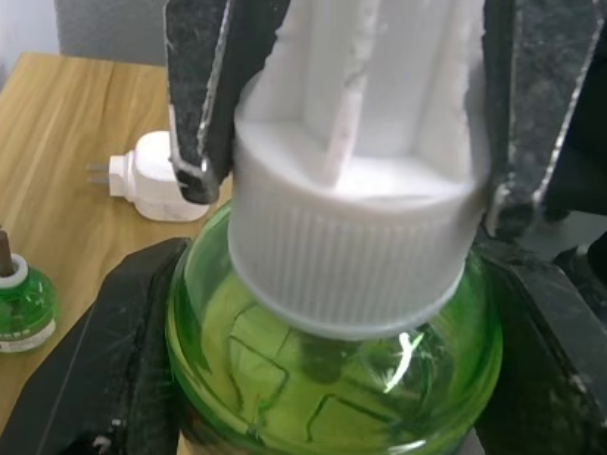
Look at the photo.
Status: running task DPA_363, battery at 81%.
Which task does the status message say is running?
The running task is DPA_363.

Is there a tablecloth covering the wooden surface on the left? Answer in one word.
No

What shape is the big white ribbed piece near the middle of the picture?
It is round, like a short cylinder.

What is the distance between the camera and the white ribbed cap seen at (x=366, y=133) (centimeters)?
5.4

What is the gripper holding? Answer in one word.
Bottle

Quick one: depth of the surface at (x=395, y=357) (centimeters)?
6.6

